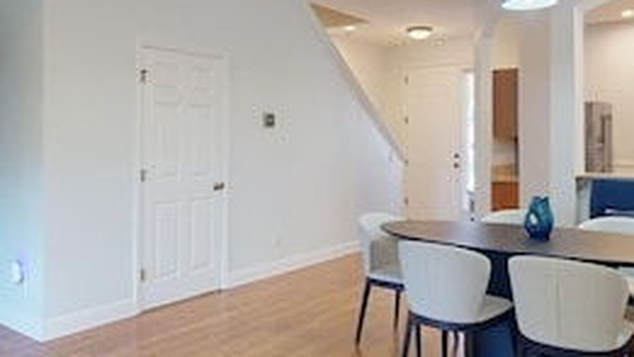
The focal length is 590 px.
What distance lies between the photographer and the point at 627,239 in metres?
3.13

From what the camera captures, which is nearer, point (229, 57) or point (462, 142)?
point (229, 57)

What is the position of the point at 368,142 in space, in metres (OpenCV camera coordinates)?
(0.60, -0.45, 6.85)

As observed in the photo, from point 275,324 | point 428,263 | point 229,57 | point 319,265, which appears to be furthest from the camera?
point 319,265

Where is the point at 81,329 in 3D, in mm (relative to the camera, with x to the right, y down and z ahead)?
(-1587, 997, 4127)

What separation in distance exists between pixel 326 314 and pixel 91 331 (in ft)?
5.37

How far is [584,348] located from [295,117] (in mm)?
3849

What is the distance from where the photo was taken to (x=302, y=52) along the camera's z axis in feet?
19.3

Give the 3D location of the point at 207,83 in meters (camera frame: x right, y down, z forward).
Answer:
(-0.92, -0.82, 4.98)

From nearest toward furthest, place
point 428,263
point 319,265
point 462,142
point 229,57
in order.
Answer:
1. point 428,263
2. point 229,57
3. point 319,265
4. point 462,142

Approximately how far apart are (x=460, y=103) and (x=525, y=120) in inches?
135

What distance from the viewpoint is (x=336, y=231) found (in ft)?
21.3

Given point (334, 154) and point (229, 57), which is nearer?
point (229, 57)

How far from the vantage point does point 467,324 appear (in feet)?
9.42

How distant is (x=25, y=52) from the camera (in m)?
3.96

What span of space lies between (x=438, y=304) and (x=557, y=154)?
2.24 meters

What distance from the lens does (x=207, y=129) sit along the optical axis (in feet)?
16.5

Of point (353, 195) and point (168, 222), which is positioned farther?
point (353, 195)

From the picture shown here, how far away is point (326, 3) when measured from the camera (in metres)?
6.08

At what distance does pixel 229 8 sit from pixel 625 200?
3.51 metres

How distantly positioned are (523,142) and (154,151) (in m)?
2.96

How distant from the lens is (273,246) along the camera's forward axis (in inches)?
225

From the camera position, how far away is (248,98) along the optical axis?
535 centimetres
